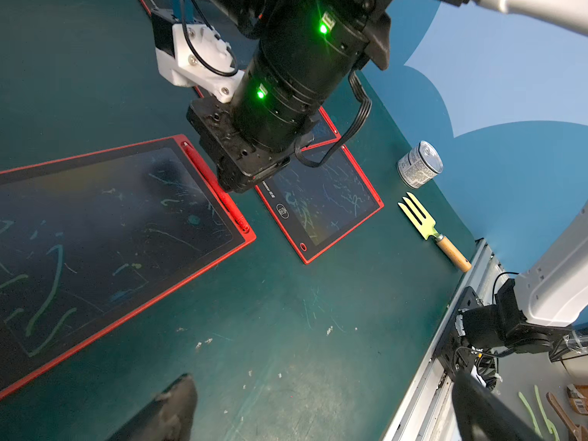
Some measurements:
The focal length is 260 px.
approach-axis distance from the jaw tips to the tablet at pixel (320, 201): 291 millimetres.
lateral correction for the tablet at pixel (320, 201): 7 millimetres to the left.
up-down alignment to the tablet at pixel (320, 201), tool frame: 53 millimetres down.
